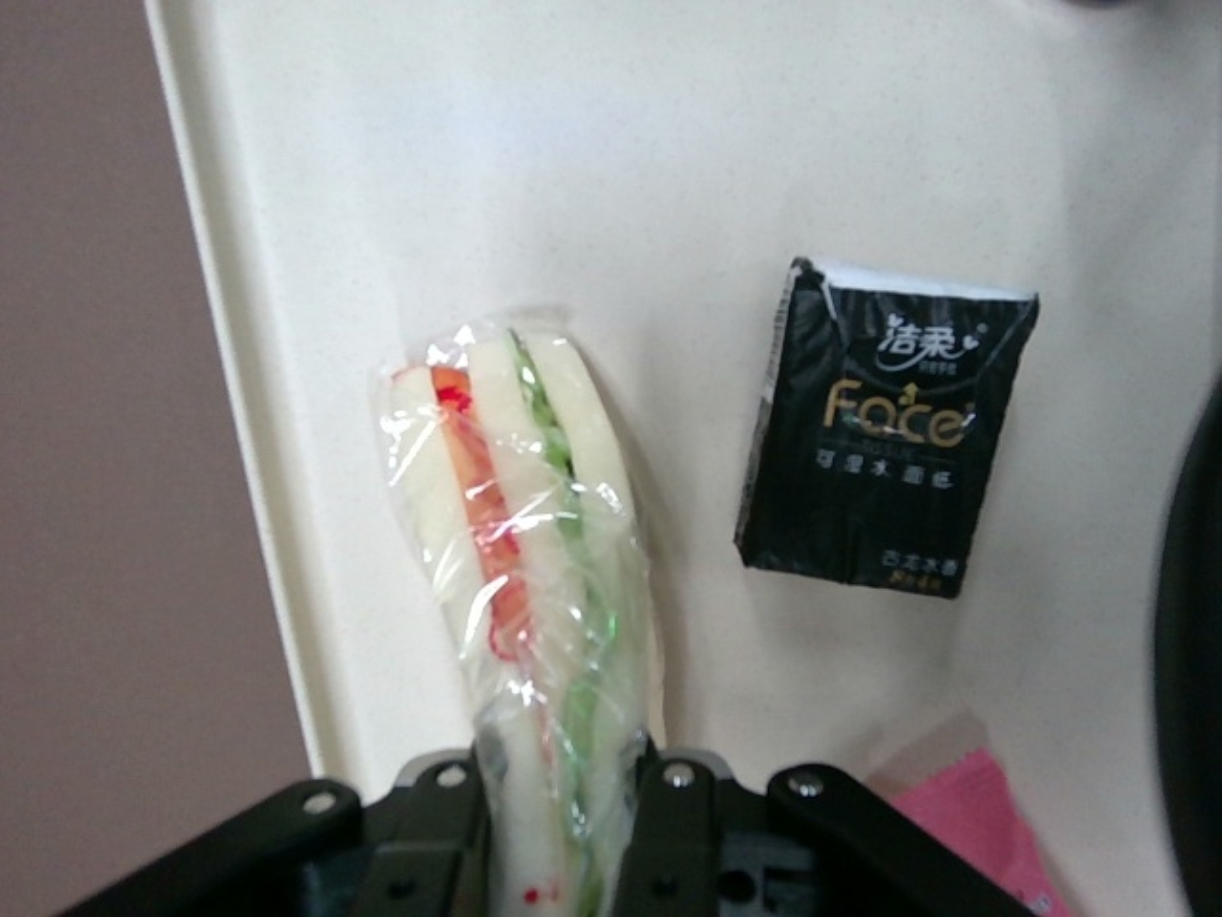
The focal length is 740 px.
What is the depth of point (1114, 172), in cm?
17.6
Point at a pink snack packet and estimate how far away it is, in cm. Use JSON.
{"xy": [965, 803], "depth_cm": 19.7}
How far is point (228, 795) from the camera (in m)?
0.218
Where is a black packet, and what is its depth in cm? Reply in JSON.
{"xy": [892, 367], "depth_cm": 15.8}
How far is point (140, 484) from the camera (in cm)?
20.1
